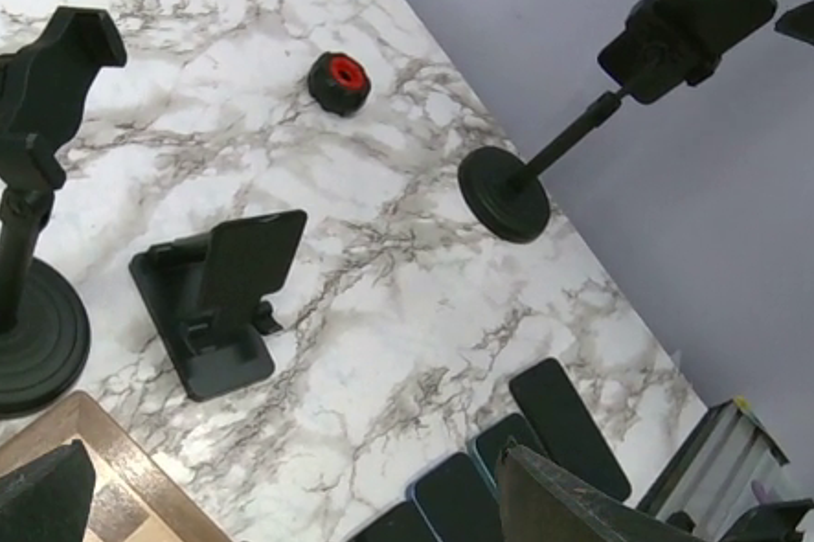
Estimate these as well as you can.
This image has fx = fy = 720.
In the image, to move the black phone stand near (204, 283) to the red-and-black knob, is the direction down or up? up
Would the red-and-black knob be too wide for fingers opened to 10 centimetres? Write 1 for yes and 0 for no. 0
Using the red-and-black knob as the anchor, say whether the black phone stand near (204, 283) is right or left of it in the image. left
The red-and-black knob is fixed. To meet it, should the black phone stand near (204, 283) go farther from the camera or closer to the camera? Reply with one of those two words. farther
